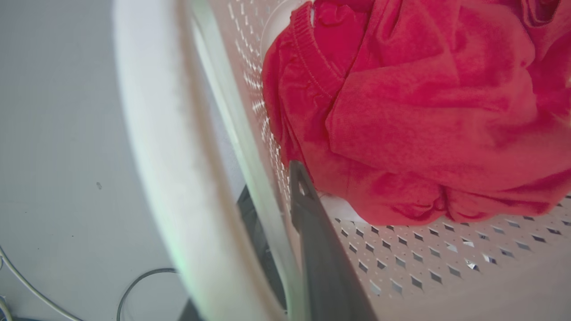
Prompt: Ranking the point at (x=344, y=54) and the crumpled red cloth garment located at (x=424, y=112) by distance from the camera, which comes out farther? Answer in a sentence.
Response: The point at (x=344, y=54) is the farther one.

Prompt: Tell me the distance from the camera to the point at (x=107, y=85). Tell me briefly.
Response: Close to 8.3 inches.

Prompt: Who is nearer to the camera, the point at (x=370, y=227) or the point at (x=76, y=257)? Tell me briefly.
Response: The point at (x=370, y=227), I think.

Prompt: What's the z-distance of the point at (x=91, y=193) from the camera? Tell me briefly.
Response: 8.9 inches or so.

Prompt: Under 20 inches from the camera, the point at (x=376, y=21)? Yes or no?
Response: Yes

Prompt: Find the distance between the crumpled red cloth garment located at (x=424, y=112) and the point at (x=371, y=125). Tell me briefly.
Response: About 1.4 inches, straight-line.

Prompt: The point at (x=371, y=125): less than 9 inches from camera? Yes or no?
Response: Yes

